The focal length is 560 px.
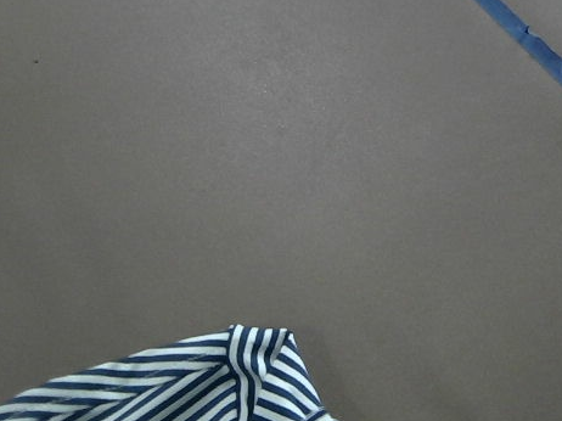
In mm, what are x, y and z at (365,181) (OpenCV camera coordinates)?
(40, -14, 264)

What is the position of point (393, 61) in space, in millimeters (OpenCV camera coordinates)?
(57, -76, 282)

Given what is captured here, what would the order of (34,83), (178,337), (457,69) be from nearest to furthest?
(178,337), (457,69), (34,83)

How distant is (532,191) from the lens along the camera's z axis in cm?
25.2

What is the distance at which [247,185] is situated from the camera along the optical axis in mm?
271

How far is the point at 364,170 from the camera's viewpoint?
266 mm

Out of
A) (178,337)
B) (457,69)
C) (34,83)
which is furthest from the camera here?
(34,83)

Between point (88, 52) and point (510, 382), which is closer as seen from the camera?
point (510, 382)

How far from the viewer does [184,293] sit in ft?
0.851

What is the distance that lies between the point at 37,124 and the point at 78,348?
12.1 cm

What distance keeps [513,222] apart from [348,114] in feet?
0.300

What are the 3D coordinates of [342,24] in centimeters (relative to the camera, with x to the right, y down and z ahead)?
(3.3, -9.8, 29.2)

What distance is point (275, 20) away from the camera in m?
0.299

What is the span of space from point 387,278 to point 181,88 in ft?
0.471

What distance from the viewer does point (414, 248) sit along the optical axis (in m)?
0.252

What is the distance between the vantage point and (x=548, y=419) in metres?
0.224

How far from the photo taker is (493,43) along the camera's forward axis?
10.91 inches

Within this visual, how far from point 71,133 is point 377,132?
0.158 meters

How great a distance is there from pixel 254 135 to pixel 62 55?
12.3 centimetres

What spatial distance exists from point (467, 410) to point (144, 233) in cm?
16.2

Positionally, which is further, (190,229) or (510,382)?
(190,229)

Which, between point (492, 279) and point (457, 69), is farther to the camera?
point (457, 69)

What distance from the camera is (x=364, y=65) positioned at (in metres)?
0.283
